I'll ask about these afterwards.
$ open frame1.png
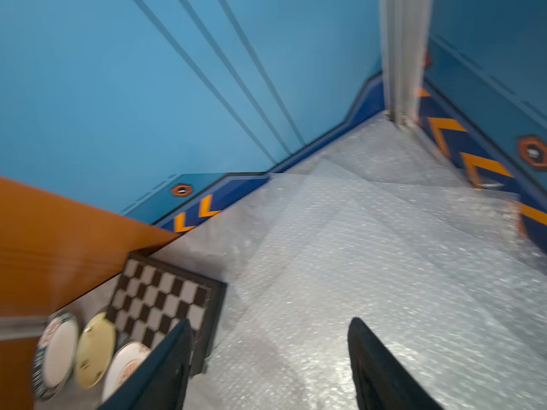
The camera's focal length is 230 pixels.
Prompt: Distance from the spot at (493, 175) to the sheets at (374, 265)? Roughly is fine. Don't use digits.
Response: nineteen centimetres

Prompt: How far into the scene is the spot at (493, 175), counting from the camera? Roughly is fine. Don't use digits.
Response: thirty-two centimetres

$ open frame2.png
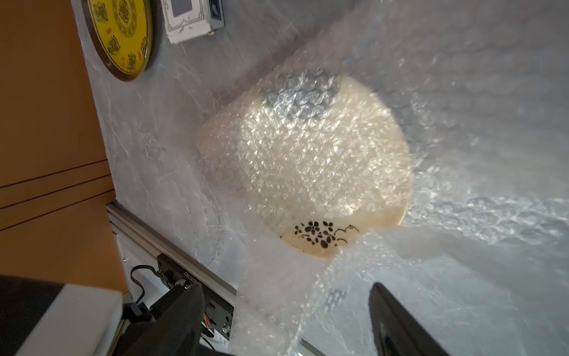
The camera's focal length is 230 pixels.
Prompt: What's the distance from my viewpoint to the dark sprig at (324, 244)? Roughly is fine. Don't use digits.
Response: twenty-one centimetres

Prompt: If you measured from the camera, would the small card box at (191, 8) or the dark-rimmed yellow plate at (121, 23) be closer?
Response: the small card box

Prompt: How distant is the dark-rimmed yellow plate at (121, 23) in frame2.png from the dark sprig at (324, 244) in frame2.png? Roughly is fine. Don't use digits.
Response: thirty-six centimetres

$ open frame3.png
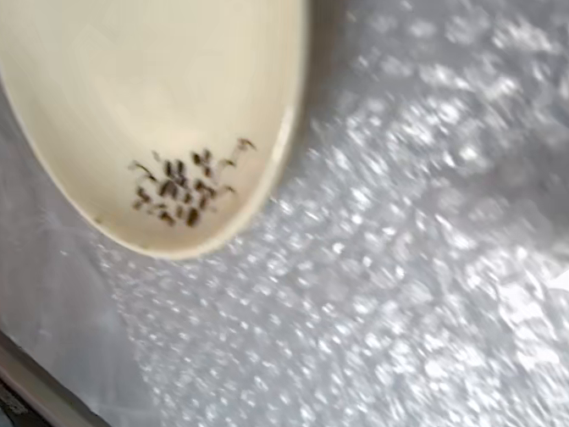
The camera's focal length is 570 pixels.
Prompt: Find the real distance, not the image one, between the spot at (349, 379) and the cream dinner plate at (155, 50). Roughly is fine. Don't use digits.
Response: twelve centimetres

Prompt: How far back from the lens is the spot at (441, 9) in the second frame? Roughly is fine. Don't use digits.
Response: thirteen centimetres

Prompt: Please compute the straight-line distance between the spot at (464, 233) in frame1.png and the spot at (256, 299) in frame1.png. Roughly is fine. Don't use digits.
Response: thirty-five centimetres

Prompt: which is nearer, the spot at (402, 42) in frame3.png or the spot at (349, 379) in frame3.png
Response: the spot at (402, 42) in frame3.png

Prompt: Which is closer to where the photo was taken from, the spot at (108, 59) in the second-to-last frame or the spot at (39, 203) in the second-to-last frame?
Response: the spot at (108, 59) in the second-to-last frame

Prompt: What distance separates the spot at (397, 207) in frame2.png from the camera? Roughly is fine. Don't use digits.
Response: eighteen centimetres

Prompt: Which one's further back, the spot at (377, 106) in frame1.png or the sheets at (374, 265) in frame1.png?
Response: the spot at (377, 106) in frame1.png

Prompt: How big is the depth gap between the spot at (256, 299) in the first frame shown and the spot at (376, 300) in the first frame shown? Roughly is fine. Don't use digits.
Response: nine centimetres

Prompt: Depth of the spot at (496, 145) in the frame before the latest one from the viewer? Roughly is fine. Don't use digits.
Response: thirteen centimetres

